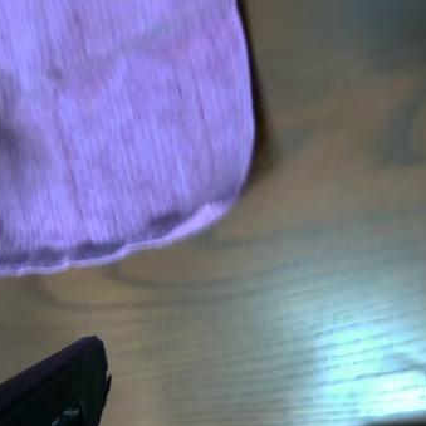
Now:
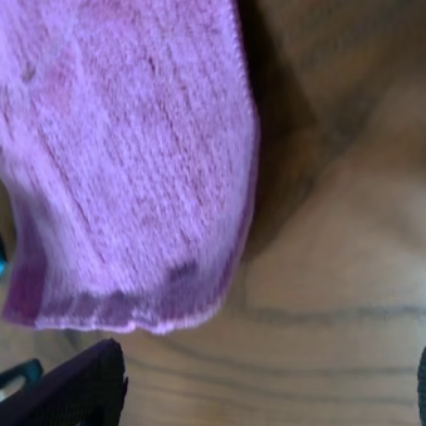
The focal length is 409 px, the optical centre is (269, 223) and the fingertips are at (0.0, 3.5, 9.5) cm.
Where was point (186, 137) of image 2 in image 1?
[195, 134]
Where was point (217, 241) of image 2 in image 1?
[206, 195]
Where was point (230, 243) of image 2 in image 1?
[220, 195]
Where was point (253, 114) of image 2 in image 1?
[249, 126]
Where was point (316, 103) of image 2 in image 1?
[280, 128]
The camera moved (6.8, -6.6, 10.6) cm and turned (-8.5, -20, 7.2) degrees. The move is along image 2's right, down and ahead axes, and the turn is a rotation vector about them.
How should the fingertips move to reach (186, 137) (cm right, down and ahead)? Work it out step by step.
Same point in image 1: (195, 134)
Lens distortion: small
With the camera's turn undone = (195, 134) rotated by (8.5, 20, -7.2) degrees = (324, 70)
Disparity in x = 324 - 186 = 138 px
Pixels from centre = 324 - 269 = 55 px
Depth = (focal length · move right - pixels from centre · move ahead) / disparity = (409 · 6.8 - 55 · 10.6) / 138 = (2781.2 - 583) / 138 = 2198.2 / 138 = 15.9 cm
Right of the camera = (x - centre x) · depth / focal length = (186 - 269) · 15.9 / 409 = -3.2 cm
Down from the camera = (y - centre y) · depth / focal length = (137 - 223) · 15.9 / 409 = -3.3 cm
From the fingertips = (right, down, depth) - fingertips = (-3.2, -3.3, 15.9) - (0.0, 3.5, 9.5) = (-3.2, -6.8, 6.4) cm
Is that point where the fingertips would close? no
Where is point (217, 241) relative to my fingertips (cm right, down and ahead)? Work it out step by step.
Same point in image 1: (206, 195)
Lens distortion: small
With the camera's turn undone = (206, 195) rotated by (8.5, 20, -7.2) degrees = (343, 131)
Disparity in x = 343 - 217 = 126 px
Pixels from centre = 343 - 269 = 74 px
Depth = (focal length · move right - pixels from centre · move ahead) / disparity = (409 · 6.8 - 74 · 10.6) / 126 = (2781.2 - 784.4) / 126 = 1996.8 / 126 = 15.8 cm
Right of the camera = (x - centre x) · depth / focal length = (217 - 269) · 15.8 / 409 = -2.0 cm
Down from the camera = (y - centre y) · depth / focal length = (241 - 223) · 15.8 / 409 = 0.7 cm
From the fingertips = (right, down, depth) - fingertips = (-2.0, 0.7, 15.8) - (0.0, 3.5, 9.5) = (-2.0, -2.8, 6.3) cm
Is that point where the fingertips would close? no
